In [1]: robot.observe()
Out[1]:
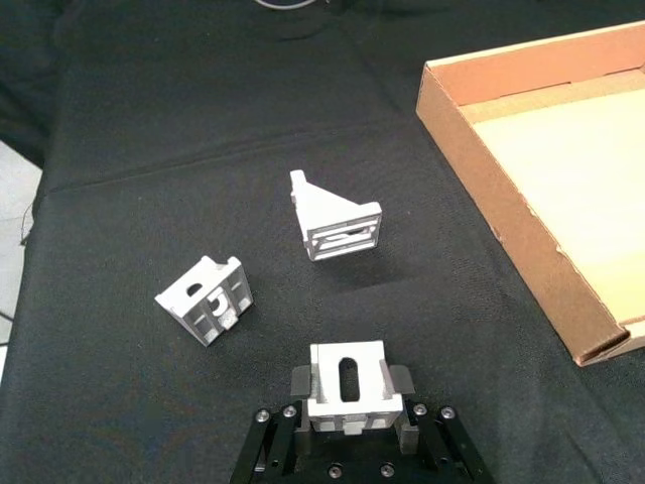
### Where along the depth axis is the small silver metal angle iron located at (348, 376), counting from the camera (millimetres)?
179 mm

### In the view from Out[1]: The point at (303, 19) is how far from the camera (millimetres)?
365 mm

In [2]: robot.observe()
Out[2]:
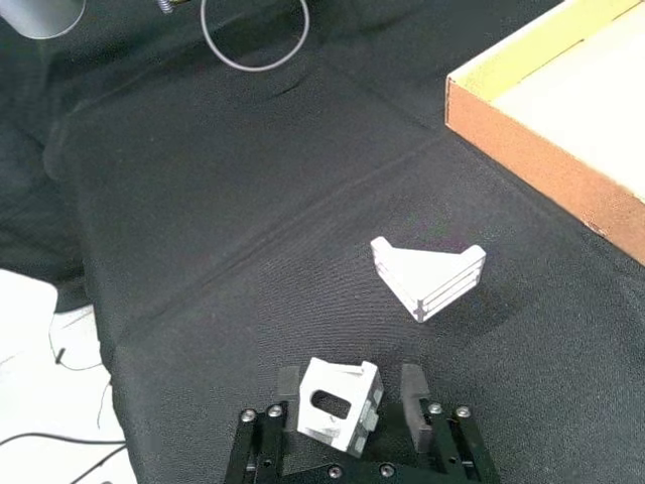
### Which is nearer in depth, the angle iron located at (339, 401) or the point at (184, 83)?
The angle iron located at (339, 401)

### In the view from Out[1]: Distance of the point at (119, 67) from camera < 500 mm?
Yes

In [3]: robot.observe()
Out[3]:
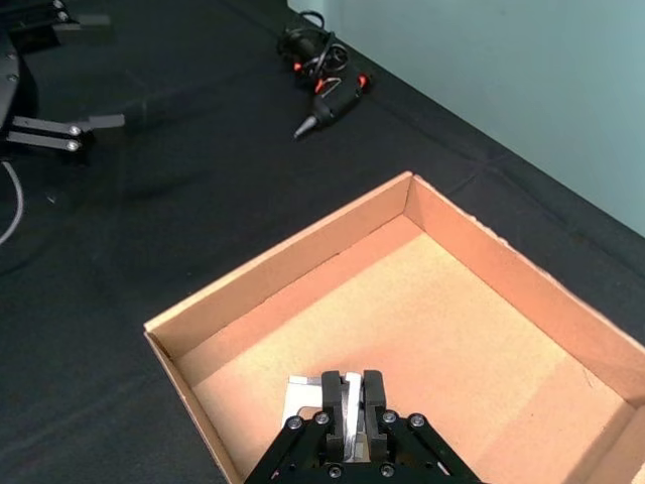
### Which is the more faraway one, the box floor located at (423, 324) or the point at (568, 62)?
The point at (568, 62)

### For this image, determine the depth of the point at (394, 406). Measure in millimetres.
224 mm

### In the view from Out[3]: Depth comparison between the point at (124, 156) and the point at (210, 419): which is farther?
The point at (124, 156)

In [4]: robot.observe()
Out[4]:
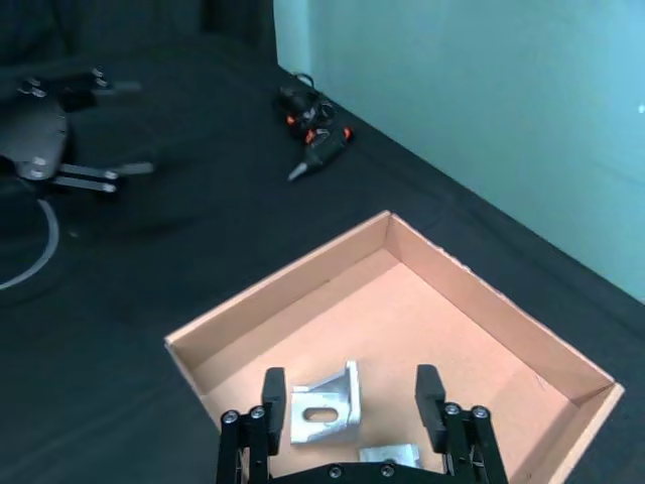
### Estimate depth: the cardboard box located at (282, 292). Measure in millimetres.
297 mm

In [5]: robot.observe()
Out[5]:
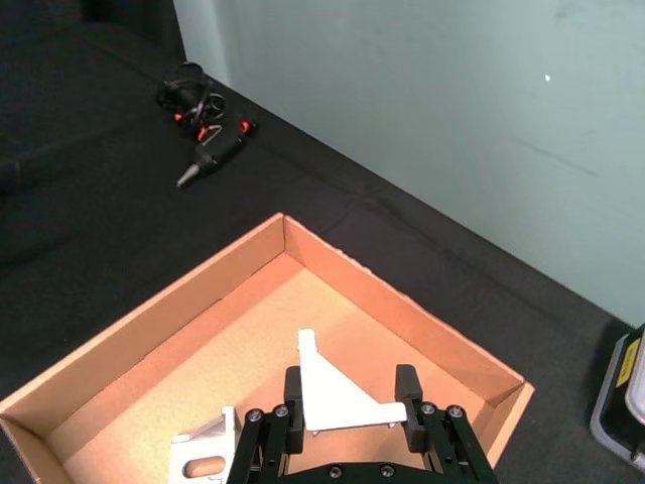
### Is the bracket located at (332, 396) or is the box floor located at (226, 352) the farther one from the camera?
The box floor

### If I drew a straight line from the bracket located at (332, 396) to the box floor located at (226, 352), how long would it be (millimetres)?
141 mm

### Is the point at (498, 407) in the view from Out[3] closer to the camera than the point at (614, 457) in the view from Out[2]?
No

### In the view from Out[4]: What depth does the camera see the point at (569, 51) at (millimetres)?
534 mm

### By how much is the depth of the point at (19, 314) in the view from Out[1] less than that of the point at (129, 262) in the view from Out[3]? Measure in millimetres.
63 mm

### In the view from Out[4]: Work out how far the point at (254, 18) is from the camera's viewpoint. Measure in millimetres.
842 mm

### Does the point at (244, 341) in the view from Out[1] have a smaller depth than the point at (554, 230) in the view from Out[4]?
Yes

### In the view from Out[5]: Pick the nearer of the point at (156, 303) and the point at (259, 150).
The point at (156, 303)

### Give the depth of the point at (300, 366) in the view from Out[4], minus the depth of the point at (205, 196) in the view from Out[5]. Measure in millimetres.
-88 mm

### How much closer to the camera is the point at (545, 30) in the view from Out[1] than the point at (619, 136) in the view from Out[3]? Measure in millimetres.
172 mm

